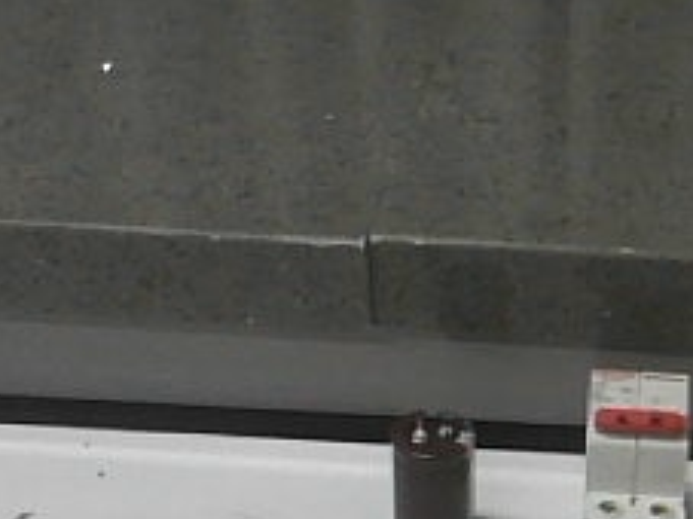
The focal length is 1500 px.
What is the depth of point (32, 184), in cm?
59.0
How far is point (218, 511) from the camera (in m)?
0.58
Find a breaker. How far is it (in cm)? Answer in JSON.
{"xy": [639, 410], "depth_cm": 51.2}
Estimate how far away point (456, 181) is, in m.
0.60
